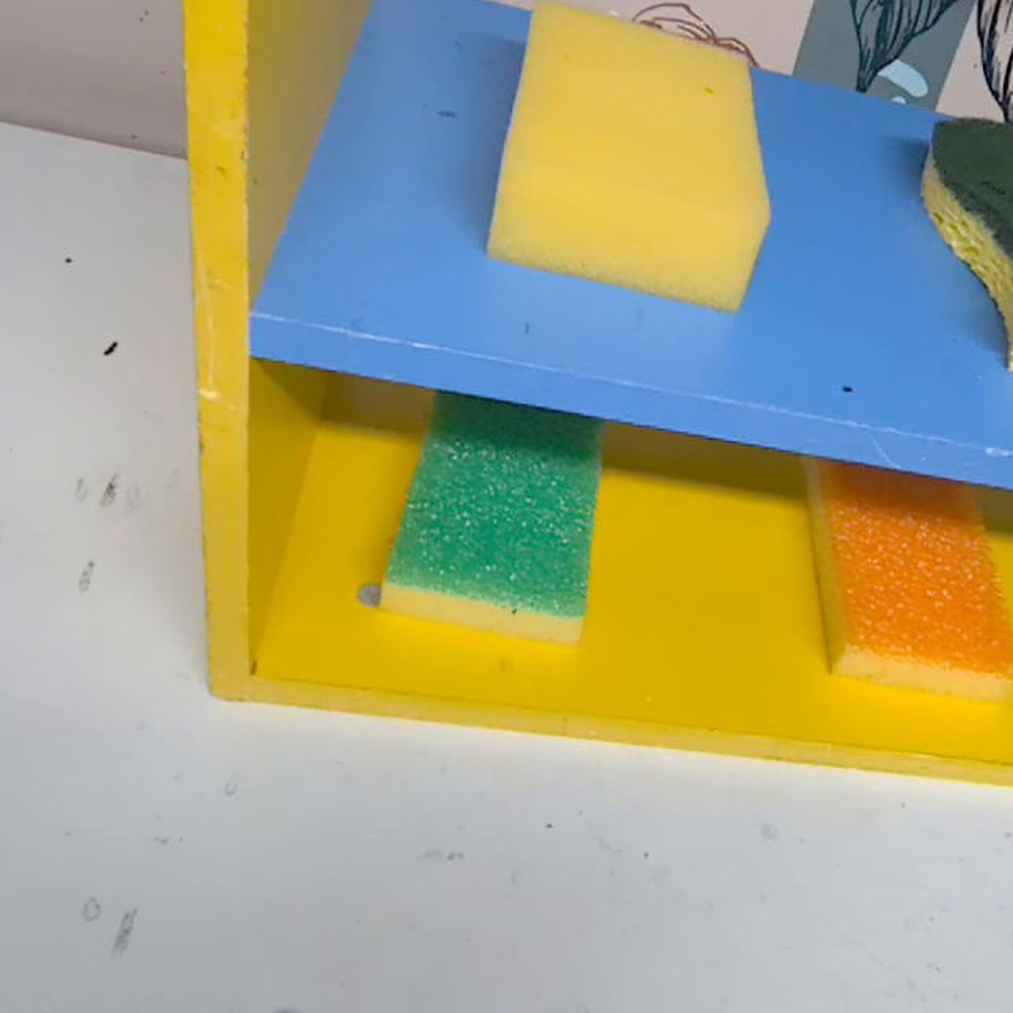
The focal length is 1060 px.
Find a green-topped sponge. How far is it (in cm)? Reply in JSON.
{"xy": [500, 536], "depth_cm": 36.5}
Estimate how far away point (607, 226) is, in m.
0.274
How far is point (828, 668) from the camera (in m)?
0.388
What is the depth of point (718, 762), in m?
0.363
